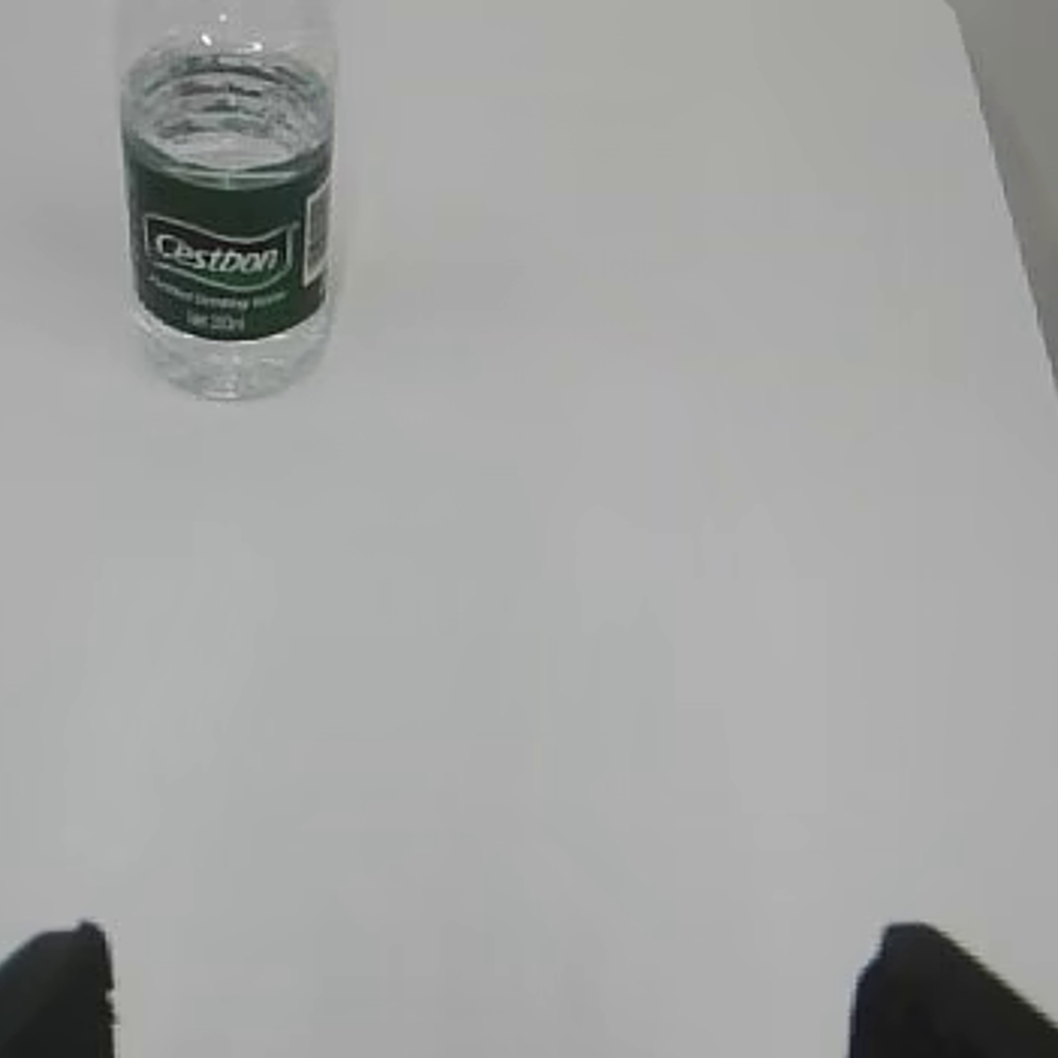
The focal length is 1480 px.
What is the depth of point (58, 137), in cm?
54.5
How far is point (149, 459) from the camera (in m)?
0.456
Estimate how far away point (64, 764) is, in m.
0.386
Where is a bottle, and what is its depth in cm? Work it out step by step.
Position in the image: (224, 76)
Endpoints: (131, 198), (327, 198)
Size in pixels = 327 - 131 = 196 px
Physical size: about 5.5 cm
Distance from the camera = focal length * physical size / size in pixels = 1480 * 5.5 / 196 = 41.5 cm
